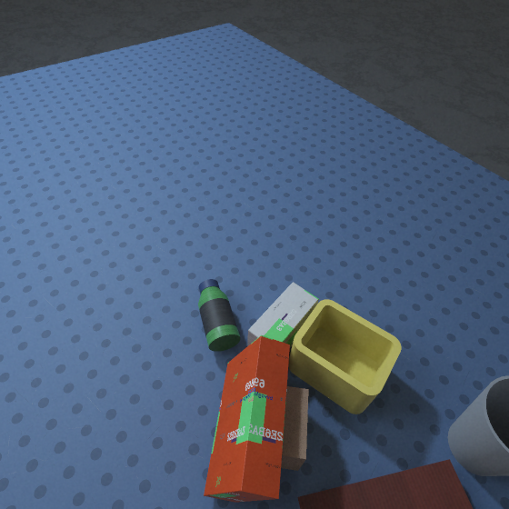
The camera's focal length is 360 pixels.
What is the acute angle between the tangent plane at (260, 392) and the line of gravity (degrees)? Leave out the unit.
66
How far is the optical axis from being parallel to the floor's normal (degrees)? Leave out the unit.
39
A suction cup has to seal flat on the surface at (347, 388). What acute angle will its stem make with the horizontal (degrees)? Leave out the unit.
1
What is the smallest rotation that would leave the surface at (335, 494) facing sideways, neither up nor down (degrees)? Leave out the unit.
81
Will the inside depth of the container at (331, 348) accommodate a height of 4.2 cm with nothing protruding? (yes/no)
yes
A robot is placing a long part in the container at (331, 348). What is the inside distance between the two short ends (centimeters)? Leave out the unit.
9.7
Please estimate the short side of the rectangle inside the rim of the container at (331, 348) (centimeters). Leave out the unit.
6.9
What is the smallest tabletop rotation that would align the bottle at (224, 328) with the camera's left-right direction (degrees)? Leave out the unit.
73
